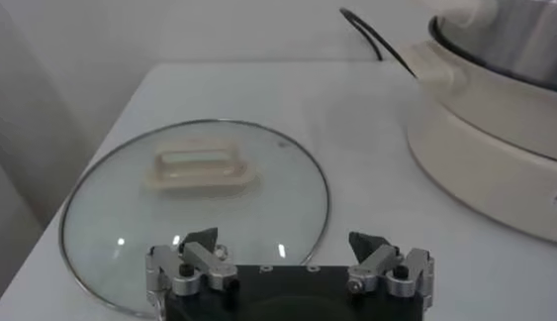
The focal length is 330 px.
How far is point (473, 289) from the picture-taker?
285 millimetres

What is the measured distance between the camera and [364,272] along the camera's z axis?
6.00 inches

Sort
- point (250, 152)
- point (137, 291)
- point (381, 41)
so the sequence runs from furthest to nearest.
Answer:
point (381, 41) > point (250, 152) > point (137, 291)

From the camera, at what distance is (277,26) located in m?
0.608

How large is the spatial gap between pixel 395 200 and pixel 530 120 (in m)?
0.143

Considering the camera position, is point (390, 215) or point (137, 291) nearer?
point (137, 291)

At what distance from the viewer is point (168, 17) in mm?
583

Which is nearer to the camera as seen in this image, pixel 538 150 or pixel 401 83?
pixel 538 150

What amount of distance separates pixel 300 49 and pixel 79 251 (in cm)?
51.1

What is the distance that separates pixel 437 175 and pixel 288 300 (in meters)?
0.298

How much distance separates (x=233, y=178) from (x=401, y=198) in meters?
0.187

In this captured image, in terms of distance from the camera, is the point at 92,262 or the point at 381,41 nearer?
the point at 92,262

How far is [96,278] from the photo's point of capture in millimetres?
272

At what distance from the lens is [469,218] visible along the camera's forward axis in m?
0.346

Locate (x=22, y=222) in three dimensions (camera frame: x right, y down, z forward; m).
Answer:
(-0.527, 0.127, 0.644)

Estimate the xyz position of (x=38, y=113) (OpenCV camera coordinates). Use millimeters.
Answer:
(-522, -102, 680)

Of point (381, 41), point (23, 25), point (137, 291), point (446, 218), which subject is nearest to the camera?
point (137, 291)

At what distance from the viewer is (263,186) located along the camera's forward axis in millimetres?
367

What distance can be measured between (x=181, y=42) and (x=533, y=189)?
22.75 inches

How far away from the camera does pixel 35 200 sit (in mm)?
833

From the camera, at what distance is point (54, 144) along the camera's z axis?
730 mm

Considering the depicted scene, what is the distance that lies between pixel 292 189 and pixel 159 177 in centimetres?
14.2

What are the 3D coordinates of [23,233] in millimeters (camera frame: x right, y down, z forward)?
(-528, 150, 648)
